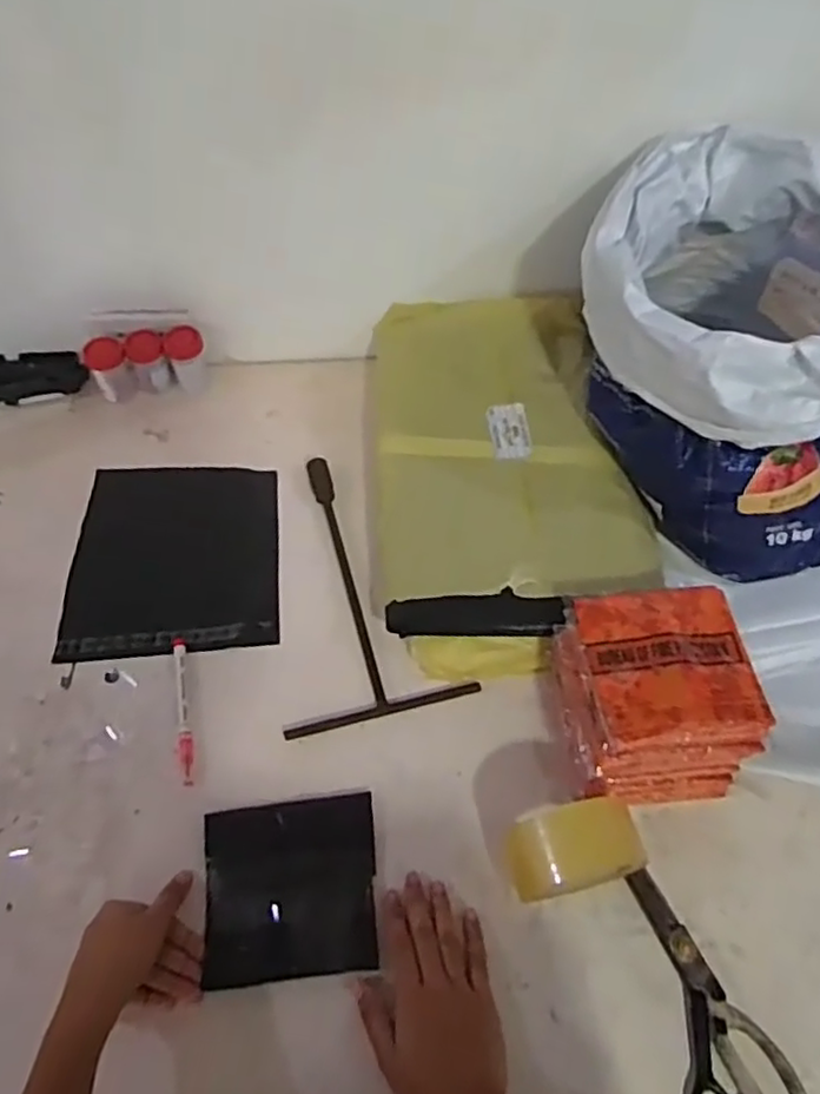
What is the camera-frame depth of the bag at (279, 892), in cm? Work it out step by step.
Edge pixels: (288, 800), (287, 980)
Actual size across the view: about 14.2 cm
Size in pixels = sqrt((288 - 287)^2 + (980 - 800)^2) = 180 px
Focal length: about 750 px
Depth = focal length * actual size / size in pixels = 750 * 14.2 / 180 = 59.2 cm
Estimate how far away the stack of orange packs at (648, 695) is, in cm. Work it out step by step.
Edge pixels: (554, 698), (766, 698)
Actual size across the view: about 17.7 cm
Size in pixels = 766 - 554 = 212 px
Depth = focal length * actual size / size in pixels = 750 * 17.7 / 212 = 62.6 cm
